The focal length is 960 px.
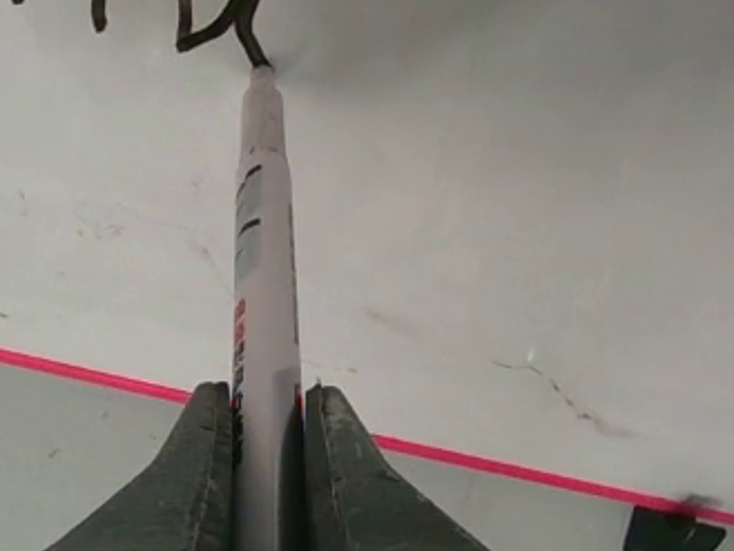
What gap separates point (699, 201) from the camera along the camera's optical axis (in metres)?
0.222

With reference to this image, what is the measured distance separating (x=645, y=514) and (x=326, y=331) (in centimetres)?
15.1

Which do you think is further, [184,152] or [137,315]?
[137,315]

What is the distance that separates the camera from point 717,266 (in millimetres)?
239

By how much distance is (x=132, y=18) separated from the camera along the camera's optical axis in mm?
183

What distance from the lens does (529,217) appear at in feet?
0.743

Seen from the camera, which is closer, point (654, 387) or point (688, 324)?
point (688, 324)

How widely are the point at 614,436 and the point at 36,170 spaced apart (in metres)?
0.187

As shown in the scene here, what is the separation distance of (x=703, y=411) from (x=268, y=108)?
17.2 centimetres

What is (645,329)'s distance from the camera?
0.847 ft

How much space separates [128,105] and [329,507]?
0.422ft

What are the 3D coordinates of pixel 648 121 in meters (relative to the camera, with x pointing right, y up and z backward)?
(0.057, 0.032, -0.204)

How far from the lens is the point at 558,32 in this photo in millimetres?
187

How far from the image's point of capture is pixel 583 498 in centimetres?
34.5

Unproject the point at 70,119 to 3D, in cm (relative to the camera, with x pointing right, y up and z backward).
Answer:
(-6.4, 3.4, -20.2)

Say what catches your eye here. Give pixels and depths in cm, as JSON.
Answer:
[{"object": "whiteboard", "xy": [710, 204], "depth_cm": 22.3}, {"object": "marker", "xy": [264, 248], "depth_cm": 15.6}]

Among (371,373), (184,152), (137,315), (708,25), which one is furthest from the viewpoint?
(371,373)

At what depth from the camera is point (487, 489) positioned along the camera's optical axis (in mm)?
335
